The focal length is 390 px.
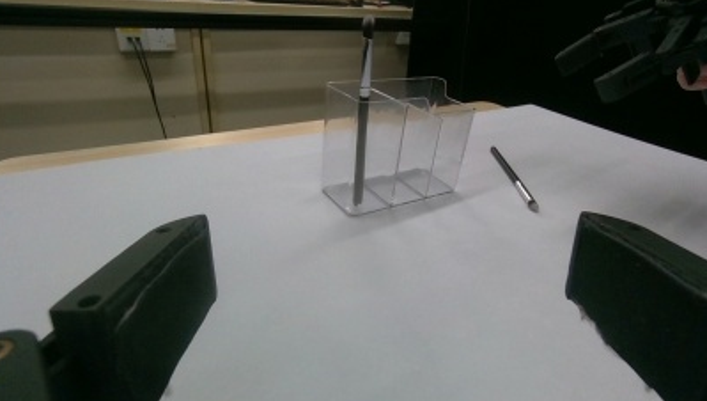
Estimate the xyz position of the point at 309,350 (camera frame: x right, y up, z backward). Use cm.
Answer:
(-2.4, -8.3, -21.1)

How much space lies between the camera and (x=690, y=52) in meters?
0.282

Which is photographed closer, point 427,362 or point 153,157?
point 427,362

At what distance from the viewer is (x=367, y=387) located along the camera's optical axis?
0.638 feet

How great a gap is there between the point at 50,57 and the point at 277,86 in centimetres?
75.3

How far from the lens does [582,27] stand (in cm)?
110.6

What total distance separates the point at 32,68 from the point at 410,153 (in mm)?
1319

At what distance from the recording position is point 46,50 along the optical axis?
1127 mm

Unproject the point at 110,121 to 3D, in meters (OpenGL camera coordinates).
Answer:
(-0.826, 0.268, -1.302)

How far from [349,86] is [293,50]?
4.494ft

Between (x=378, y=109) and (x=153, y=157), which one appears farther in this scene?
(x=153, y=157)

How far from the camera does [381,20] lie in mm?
1303

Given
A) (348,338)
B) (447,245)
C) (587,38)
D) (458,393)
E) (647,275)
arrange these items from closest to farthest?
(647,275) → (458,393) → (348,338) → (447,245) → (587,38)

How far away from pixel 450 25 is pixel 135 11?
3.433ft

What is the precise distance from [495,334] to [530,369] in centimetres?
2.7

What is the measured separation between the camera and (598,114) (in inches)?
43.80

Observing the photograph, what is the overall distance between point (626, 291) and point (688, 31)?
333 mm

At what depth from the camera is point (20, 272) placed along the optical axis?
0.805 feet

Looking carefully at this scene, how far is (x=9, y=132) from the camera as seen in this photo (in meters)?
1.160

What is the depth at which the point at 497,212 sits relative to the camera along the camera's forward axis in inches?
14.30

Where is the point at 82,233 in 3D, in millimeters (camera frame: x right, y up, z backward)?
(-202, -24, -284)

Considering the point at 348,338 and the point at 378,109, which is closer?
the point at 348,338

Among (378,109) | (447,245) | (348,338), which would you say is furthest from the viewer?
(447,245)
